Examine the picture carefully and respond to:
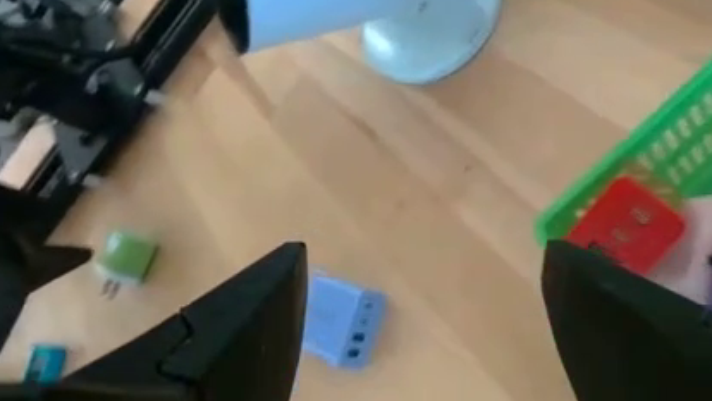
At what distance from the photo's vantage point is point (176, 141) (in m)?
0.522

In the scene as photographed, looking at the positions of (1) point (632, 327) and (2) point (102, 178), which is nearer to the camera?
(1) point (632, 327)

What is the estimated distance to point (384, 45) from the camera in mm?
389

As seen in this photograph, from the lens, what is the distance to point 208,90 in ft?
1.694

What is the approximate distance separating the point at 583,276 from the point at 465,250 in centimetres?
23.2

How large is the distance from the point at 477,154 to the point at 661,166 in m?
0.113

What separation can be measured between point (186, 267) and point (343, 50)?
213 mm

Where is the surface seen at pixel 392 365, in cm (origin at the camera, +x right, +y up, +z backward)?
(2.1, -9.4, -32.3)

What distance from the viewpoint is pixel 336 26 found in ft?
0.988

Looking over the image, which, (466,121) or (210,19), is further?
(210,19)

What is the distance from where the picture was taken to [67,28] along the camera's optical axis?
2.076ft

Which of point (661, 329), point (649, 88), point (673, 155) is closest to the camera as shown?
point (661, 329)

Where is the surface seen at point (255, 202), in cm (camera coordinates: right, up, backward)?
(-7.7, -0.1, -43.3)

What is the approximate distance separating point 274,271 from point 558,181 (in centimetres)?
24.1

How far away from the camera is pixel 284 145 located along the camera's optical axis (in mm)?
434

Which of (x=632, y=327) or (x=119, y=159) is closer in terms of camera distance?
(x=632, y=327)

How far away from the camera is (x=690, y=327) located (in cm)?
6.9

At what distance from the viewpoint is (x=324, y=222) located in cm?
38.6

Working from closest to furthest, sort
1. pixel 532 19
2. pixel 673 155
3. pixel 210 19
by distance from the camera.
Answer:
pixel 673 155 < pixel 532 19 < pixel 210 19

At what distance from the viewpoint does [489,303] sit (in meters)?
0.300

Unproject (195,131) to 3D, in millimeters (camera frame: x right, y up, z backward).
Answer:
(-145, 63, -508)

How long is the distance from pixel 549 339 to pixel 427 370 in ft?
0.229

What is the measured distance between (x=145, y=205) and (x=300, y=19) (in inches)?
11.97
